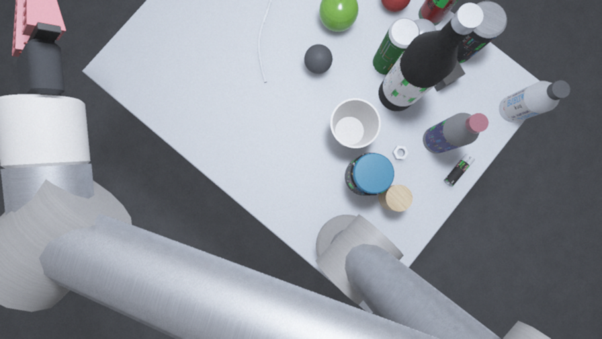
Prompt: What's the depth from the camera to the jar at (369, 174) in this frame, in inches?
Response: Maybe 22.9 in.

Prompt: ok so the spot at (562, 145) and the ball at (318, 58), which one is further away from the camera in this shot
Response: My answer is the spot at (562, 145).

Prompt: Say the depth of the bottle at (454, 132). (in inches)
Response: Around 22.2 in.

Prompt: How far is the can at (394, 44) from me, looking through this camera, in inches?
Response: It's about 22.4 in away.

